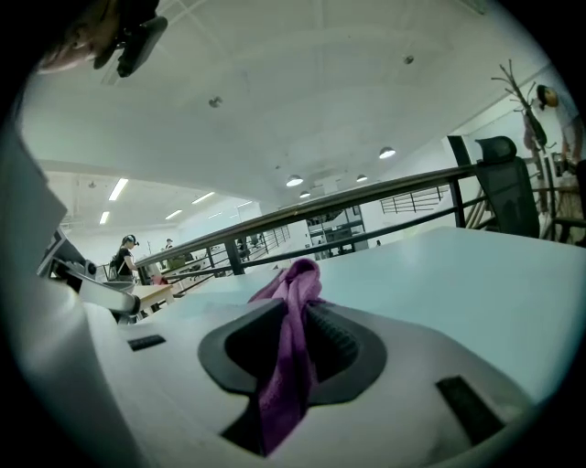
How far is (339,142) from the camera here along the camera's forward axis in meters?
3.852

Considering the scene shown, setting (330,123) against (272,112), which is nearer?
(272,112)

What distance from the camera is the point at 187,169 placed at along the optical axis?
84.24 inches

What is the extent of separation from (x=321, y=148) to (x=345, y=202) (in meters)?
4.370

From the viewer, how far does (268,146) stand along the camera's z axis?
137.87 inches

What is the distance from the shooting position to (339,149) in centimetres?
421.7

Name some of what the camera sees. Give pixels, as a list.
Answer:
- cloth (291,375)

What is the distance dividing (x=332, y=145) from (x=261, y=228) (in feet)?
14.885

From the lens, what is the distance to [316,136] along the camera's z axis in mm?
3527

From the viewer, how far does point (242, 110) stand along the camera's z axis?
2.176 meters

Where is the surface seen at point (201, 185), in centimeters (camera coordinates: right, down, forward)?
(-200.0, -98.7, 259.0)

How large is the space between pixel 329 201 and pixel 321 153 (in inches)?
179.33

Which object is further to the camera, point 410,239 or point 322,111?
point 322,111

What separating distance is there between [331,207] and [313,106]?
3.290 metres

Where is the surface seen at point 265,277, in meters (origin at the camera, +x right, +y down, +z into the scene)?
(-0.116, 0.194, 0.547)

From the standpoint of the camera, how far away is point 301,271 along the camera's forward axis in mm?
112

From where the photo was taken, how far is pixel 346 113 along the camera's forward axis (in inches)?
107.72
